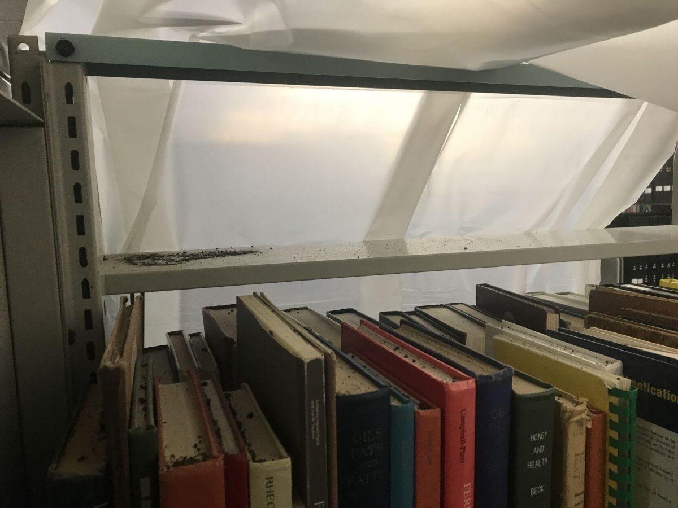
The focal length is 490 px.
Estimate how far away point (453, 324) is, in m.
0.856
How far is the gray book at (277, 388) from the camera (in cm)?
49.1
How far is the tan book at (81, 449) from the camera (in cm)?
45.4
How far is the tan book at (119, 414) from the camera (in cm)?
44.5
